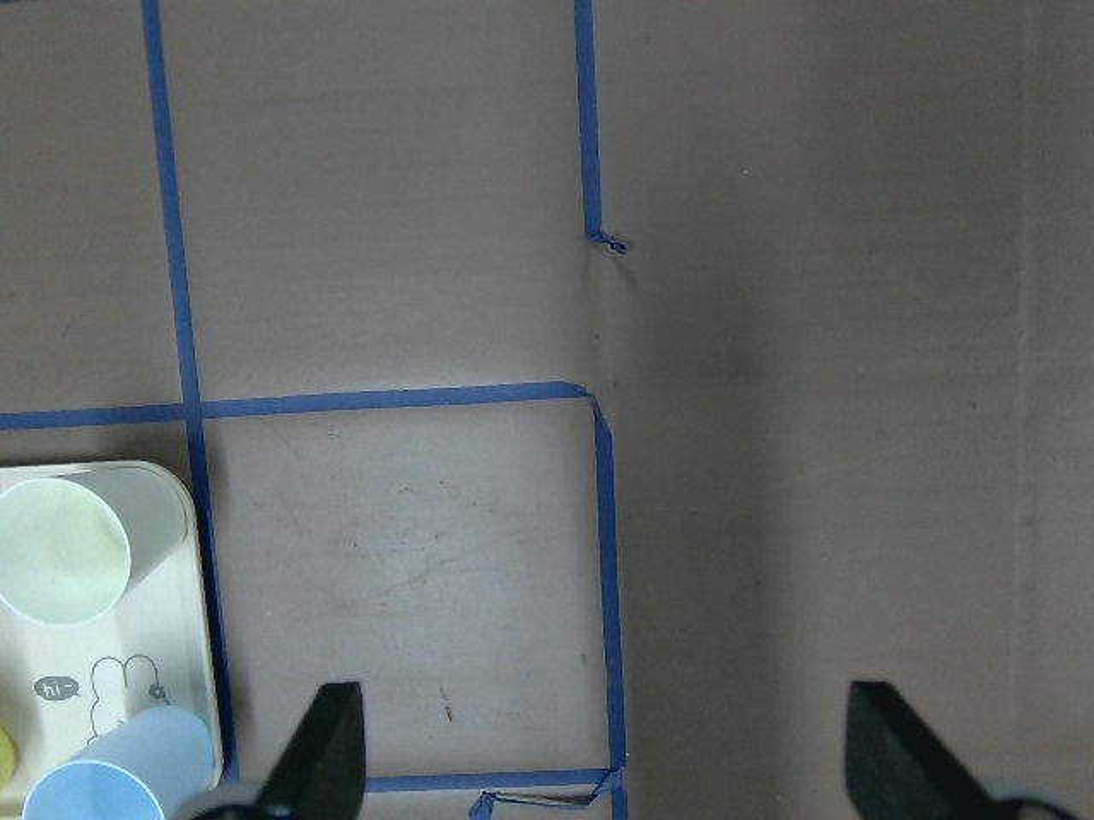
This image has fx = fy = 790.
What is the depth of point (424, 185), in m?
0.447
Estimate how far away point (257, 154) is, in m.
0.447
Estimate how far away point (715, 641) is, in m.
0.474
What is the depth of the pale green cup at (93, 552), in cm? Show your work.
Physical size ~ 7.6 cm
Opposite edges: (93, 472), (93, 619)
Size in pixels = 619 - 472 = 147 px
Depth = focal length * physical size / size in pixels = 790 * 7.6 / 147 = 40.8 cm
